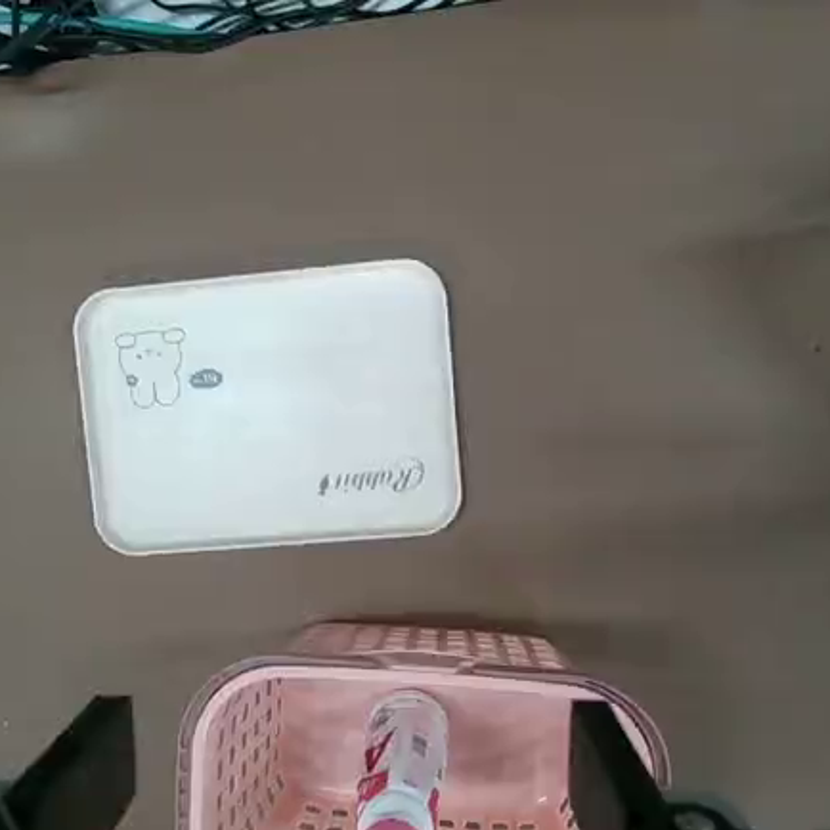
**Question:** Find the gripper-frame vertical offset from the pointing axis to the basket located at (241, 804). Use cm. Use signs: + is up.
**Answer:** -23.8

**Question:** quick check: the basket located at (241, 804) left or right of the tool tip
**Answer:** left

**Question:** In the direction the gripper is pointing, how far off is the basket located at (241, 804)? Use cm.
**Answer:** 35.0

